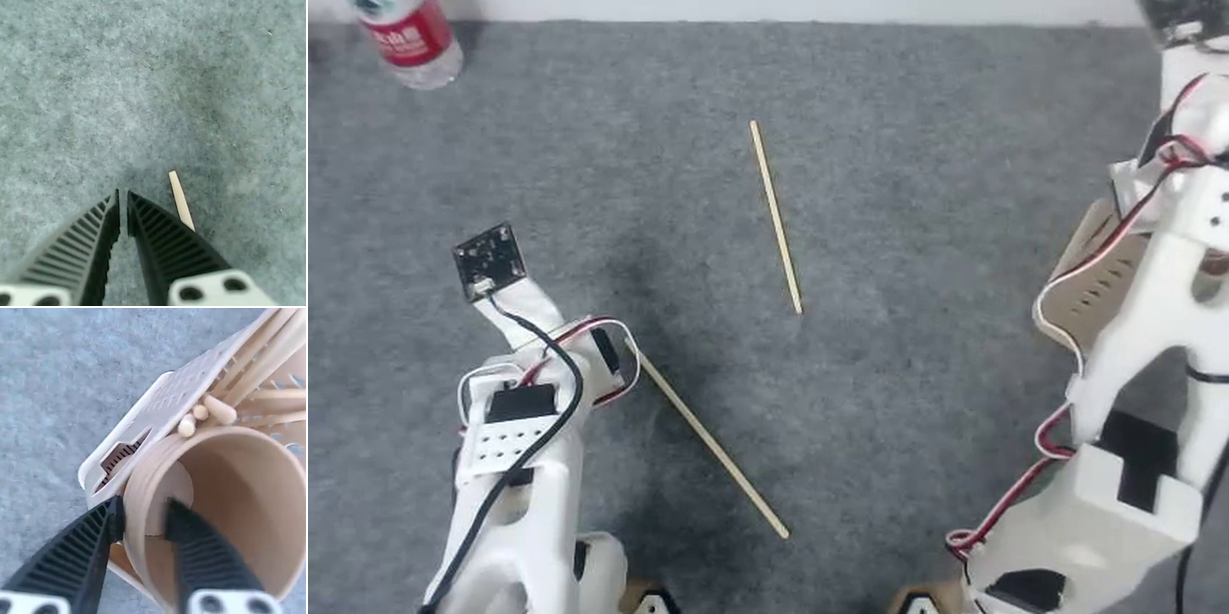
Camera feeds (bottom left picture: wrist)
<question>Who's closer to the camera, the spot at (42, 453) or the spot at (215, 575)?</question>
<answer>the spot at (215, 575)</answer>
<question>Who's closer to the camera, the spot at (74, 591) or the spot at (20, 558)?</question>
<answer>the spot at (74, 591)</answer>
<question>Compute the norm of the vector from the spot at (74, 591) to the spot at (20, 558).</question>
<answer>8.4in</answer>
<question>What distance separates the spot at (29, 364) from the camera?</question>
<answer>9.7in</answer>
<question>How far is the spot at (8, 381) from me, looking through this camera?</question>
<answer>9.6in</answer>
